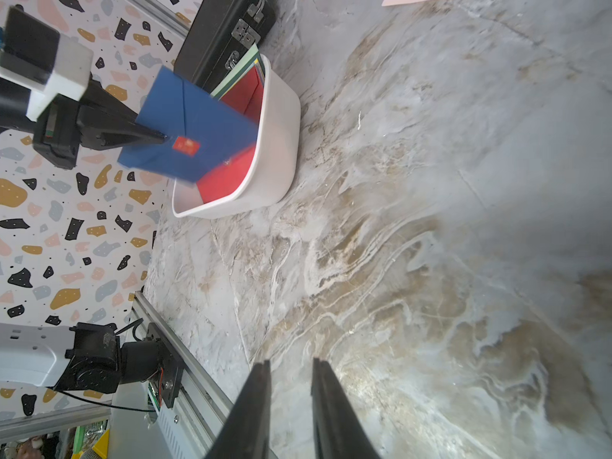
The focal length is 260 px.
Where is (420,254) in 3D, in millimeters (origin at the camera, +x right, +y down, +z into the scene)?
(80, 17, 185)

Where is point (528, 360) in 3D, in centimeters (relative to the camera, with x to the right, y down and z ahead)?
(11.3, 6.3, 13.8)

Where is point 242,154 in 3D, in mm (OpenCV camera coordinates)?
(-84, -91, 330)

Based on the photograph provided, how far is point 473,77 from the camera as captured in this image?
184 mm

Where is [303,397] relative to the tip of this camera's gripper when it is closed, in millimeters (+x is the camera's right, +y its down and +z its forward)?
(2, 90, 136)

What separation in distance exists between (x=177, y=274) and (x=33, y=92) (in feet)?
1.19

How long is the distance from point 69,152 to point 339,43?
29.9 centimetres

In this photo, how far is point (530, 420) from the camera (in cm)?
13.4

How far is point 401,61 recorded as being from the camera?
227mm

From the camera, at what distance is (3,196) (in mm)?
525

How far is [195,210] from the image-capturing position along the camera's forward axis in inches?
13.00

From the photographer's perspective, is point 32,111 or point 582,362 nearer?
point 582,362

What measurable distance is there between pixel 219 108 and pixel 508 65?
24.9 cm

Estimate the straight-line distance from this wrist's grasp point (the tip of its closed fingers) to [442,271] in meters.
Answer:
0.12

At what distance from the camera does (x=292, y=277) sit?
271mm

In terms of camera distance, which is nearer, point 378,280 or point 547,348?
point 547,348

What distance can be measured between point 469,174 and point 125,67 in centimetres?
84.9

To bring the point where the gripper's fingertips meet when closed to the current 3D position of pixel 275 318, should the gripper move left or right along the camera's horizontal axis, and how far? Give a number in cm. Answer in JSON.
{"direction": "left", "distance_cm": 2.9}

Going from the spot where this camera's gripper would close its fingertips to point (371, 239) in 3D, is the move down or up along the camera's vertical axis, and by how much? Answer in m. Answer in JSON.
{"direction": "up", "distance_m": 0.042}

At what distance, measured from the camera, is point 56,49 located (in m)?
0.18

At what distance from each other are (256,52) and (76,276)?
0.70m

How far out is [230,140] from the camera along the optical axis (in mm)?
314

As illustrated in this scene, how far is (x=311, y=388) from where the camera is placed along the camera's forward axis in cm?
22.8

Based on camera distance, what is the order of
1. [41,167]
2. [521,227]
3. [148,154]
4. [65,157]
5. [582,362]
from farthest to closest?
[41,167] → [148,154] → [65,157] → [521,227] → [582,362]

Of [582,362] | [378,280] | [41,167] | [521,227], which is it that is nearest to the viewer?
[582,362]

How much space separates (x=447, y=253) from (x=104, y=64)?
2.829ft

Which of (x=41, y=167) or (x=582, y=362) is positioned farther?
(x=41, y=167)
